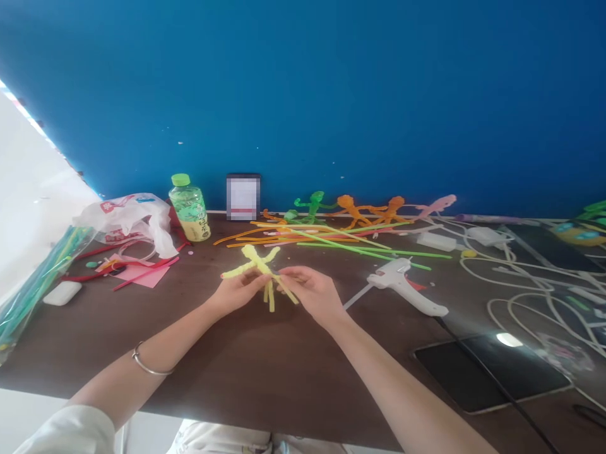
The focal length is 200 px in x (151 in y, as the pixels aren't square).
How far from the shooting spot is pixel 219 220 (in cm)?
50.1

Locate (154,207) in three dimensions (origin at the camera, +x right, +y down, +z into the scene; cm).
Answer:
(-27.0, -5.0, 31.2)

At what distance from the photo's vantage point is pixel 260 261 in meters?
0.33

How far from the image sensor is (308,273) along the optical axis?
0.34 m

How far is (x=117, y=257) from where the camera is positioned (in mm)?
336

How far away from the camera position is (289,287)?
0.32 m

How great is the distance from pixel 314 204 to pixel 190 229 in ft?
0.99

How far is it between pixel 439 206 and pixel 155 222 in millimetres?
603

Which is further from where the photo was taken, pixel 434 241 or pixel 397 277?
pixel 434 241

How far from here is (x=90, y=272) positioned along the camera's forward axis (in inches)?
11.73

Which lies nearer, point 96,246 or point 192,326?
point 192,326

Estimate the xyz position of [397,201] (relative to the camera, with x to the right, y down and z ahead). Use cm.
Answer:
(20.3, -7.9, 57.7)

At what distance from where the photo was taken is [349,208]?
0.55 meters

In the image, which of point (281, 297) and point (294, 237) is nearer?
point (281, 297)

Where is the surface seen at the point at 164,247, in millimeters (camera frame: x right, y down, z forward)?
(-247, 50, 312)

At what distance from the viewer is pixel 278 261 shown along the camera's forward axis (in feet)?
1.42

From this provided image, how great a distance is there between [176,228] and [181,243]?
0.191ft

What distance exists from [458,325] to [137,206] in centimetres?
59.2

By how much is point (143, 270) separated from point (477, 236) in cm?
73.5

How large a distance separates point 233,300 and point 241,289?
0.02 metres

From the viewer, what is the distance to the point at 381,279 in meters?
0.43

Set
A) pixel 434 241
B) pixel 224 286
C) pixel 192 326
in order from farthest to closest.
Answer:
pixel 434 241
pixel 224 286
pixel 192 326

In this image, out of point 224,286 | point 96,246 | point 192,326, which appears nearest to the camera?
point 192,326
